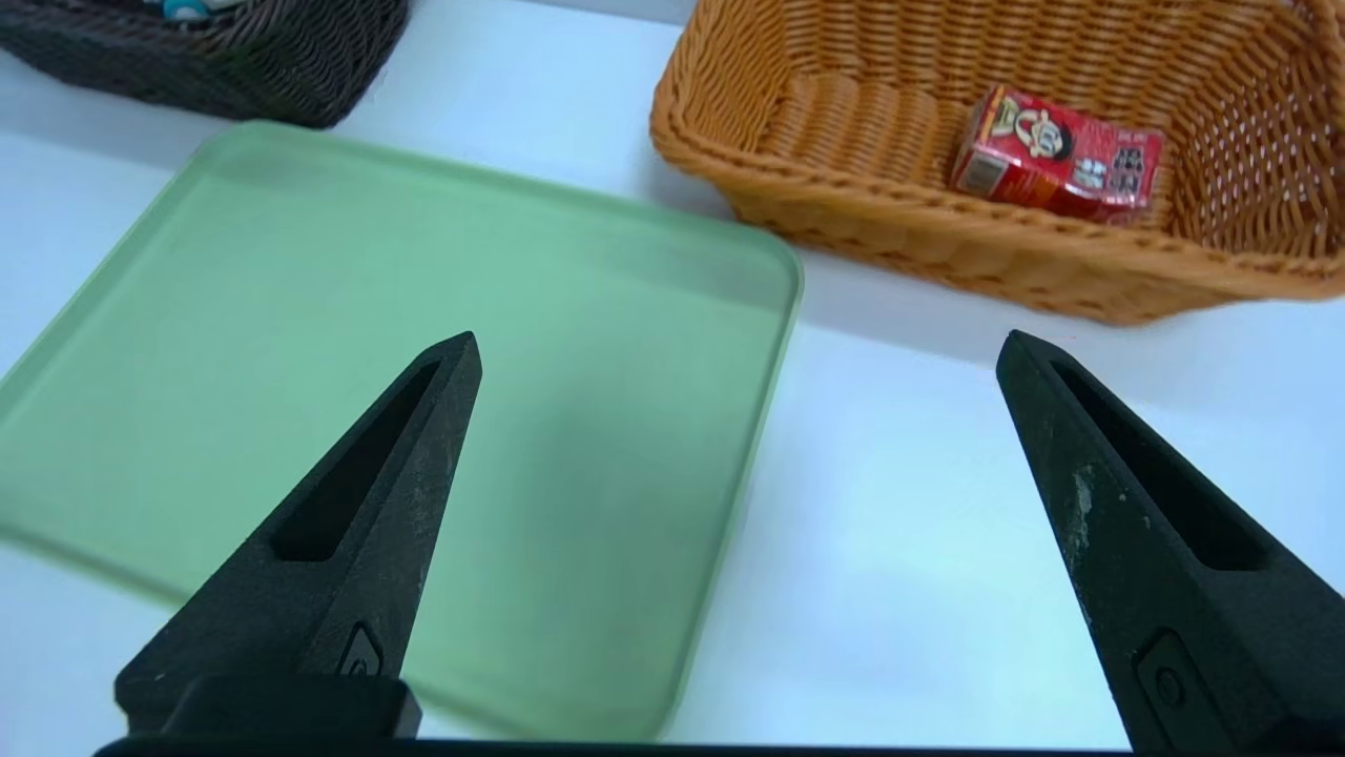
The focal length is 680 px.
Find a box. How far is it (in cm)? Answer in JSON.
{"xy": [1056, 157], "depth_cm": 33.8}
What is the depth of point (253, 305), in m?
0.376
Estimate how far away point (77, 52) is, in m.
0.406
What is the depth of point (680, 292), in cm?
36.2
